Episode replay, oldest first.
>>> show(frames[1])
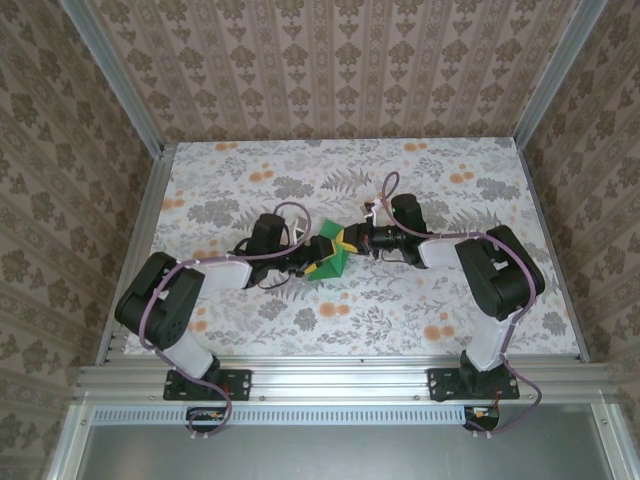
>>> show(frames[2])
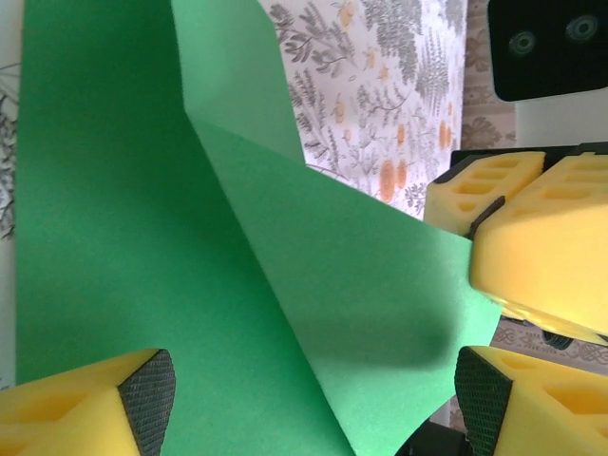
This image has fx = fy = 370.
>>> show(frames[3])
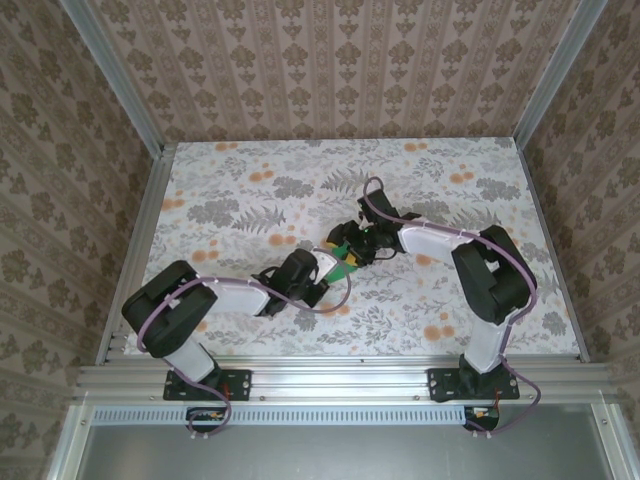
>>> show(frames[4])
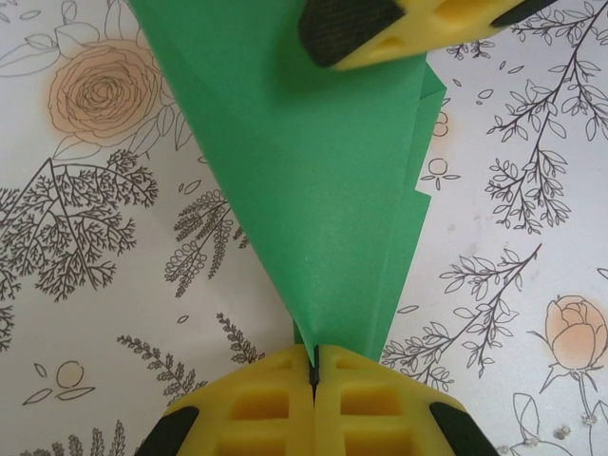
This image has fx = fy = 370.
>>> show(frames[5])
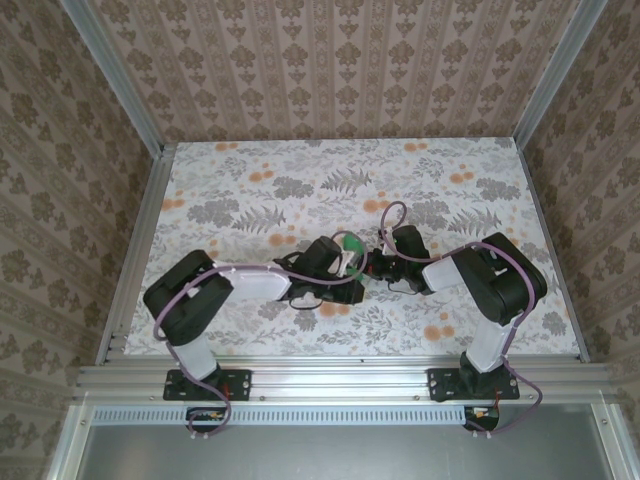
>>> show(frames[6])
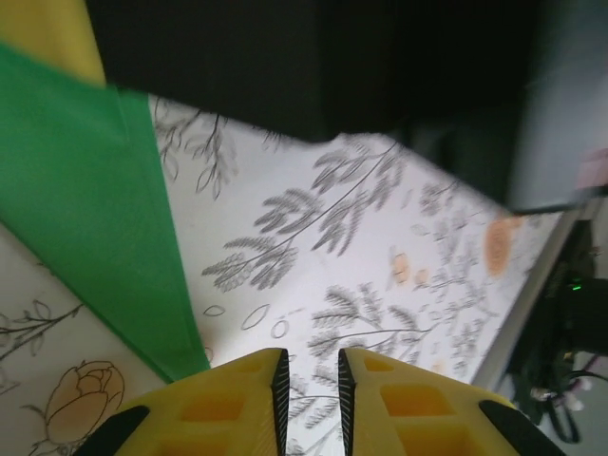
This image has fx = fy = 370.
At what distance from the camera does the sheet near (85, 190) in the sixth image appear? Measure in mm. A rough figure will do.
85
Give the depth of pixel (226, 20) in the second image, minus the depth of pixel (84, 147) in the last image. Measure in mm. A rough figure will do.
68
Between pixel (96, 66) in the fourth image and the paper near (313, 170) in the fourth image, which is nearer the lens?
paper near (313, 170) in the fourth image
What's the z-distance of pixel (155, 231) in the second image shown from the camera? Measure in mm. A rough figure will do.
124
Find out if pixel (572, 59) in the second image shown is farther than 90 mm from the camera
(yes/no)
Yes
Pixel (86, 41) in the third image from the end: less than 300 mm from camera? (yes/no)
Yes
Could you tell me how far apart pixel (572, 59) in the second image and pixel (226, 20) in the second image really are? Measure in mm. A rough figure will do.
132
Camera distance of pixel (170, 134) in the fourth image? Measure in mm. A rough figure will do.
119
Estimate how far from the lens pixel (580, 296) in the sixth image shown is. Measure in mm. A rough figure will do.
291
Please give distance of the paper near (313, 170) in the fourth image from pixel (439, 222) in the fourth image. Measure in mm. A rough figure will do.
40
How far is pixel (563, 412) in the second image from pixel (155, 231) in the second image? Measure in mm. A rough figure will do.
117
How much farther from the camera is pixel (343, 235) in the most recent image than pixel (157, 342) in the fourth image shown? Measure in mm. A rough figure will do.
41
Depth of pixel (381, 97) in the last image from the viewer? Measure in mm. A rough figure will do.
61
